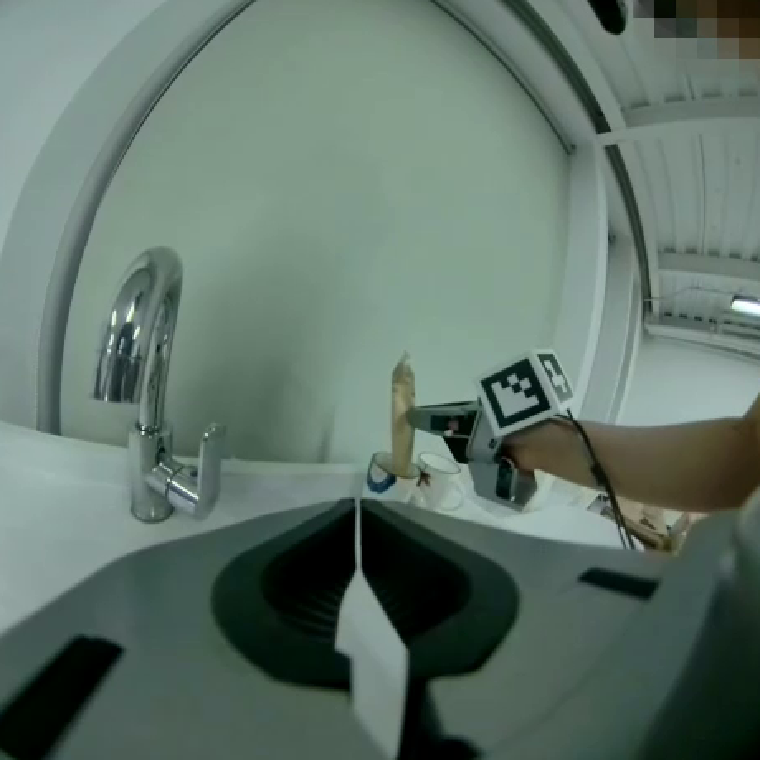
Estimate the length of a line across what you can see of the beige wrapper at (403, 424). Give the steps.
Actual size ≈ 16.6 cm
Opposite edges: (403, 357), (403, 473)
Apparent size = 473 - 357 = 116 px
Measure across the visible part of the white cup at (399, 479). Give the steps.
Actual size ≈ 7.3 cm
Opposite edges: (367, 473), (417, 483)
Apparent size = sqrt((417 - 367)^2 + (483 - 473)^2) = 51 px
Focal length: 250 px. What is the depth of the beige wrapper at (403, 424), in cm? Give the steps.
Depth = focal length * actual size / apparent size = 250 * 16.6 / 116 = 35.8 cm
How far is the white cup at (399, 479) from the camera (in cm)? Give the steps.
Depth = focal length * actual size / apparent size = 250 * 7.3 / 51 = 35.8 cm
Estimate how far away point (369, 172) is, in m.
0.442
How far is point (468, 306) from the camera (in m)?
0.659
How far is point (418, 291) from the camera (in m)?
0.566
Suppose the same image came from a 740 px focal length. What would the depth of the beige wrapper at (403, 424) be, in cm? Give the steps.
Depth = focal length * actual size / apparent size = 740 * 16.6 / 116 = 105.9 cm
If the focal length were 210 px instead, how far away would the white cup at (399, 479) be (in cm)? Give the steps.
Depth = focal length * actual size / apparent size = 210 * 7.3 / 51 = 30.1 cm
